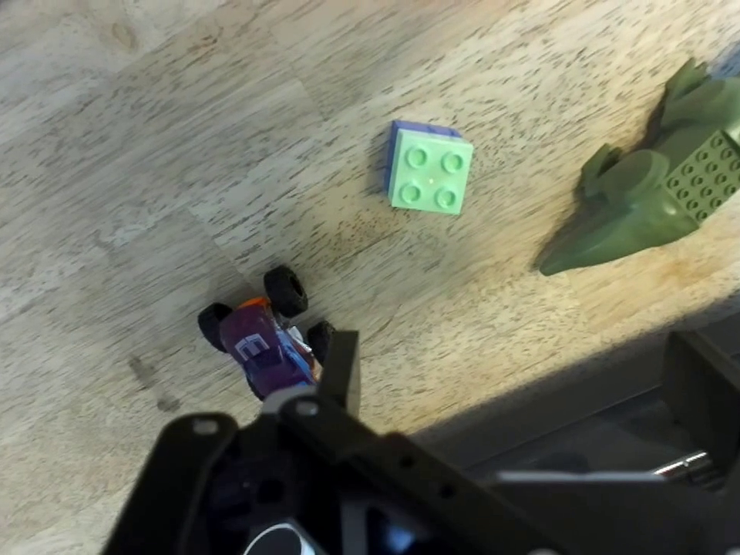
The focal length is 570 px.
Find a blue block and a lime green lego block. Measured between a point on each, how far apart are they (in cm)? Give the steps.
Blue block: pixel (398, 124), depth ≈ 26.3 cm
Lime green lego block: pixel (432, 156), depth ≈ 25.3 cm
Offset across the image ≈ 2.3 cm
Depth offset = 26.3 - 25.3 = 1.0 cm
Distance = sqrt(offset across the image^2 + depth offset^2) = sqrt(2.3^2 + 1.0^2) = 2.5 cm
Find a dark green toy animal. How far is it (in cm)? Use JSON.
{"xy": [666, 186], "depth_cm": 24.7}
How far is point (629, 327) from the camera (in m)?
0.340
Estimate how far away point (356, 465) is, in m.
0.091
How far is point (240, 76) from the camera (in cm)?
25.3
